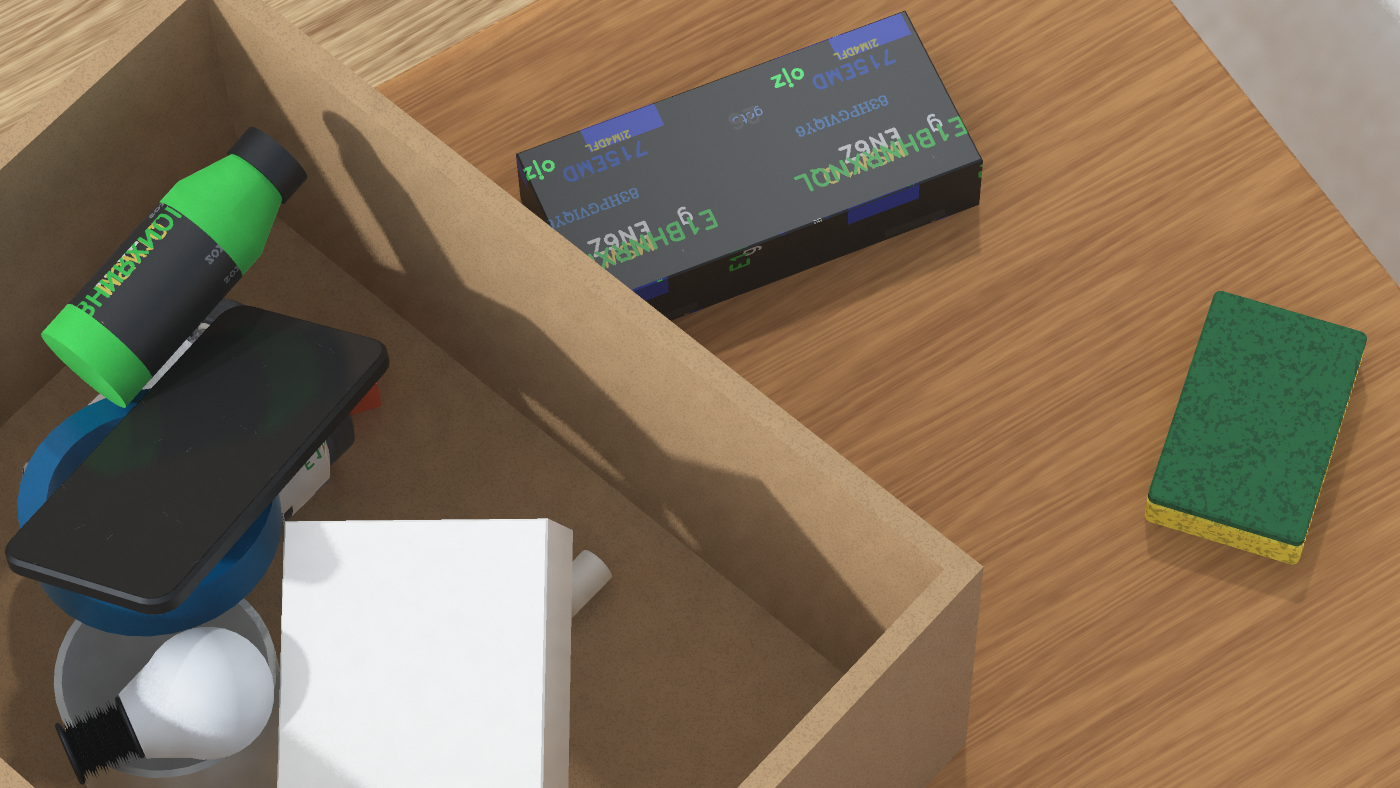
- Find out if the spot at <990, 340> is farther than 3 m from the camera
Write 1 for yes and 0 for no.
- 0
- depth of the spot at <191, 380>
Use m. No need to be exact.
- roughly 1.7 m
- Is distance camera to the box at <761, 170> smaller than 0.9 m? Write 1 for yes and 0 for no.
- 0
